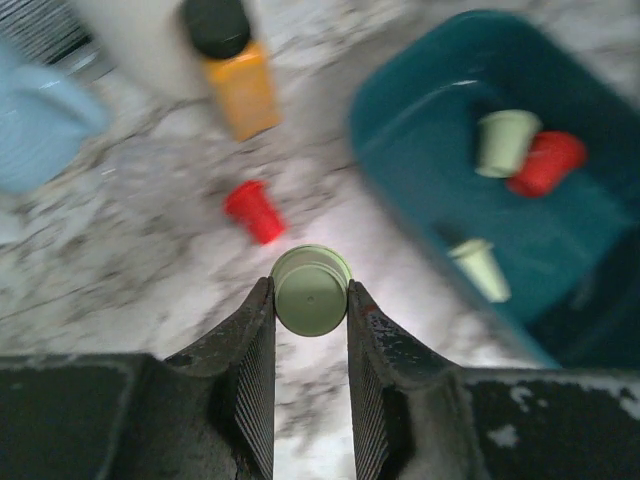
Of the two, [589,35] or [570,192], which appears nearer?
[570,192]

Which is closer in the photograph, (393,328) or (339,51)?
(393,328)

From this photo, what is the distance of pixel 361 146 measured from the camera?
30.1cm

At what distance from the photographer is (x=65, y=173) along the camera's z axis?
0.31 meters

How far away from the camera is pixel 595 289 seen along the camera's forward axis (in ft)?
0.92

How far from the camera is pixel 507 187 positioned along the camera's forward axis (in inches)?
11.86

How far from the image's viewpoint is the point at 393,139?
0.31m

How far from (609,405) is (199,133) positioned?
328 millimetres

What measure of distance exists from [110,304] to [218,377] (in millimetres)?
269

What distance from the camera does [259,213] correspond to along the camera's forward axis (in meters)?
0.27

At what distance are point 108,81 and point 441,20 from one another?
295 mm

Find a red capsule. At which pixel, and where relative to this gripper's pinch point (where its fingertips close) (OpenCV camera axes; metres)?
[255,210], offset (-0.038, -0.039, 0.123)

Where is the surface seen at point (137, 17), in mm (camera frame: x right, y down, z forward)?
(-112, -138, 238)

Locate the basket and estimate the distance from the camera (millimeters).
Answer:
(420,131), 313 millimeters

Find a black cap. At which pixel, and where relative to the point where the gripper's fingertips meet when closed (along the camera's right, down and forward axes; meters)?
[217, 27], offset (-0.051, -0.139, 0.069)

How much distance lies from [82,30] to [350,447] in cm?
40.1

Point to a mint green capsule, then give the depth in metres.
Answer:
(311, 290), 0.132 metres

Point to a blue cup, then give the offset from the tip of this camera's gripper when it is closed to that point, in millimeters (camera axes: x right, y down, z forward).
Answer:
(40, 120), offset (-188, -102, 120)

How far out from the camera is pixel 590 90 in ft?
0.85

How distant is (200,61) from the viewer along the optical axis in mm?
235

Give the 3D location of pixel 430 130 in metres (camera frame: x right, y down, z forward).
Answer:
(0.089, -0.089, 0.313)

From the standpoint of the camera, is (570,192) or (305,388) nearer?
(305,388)
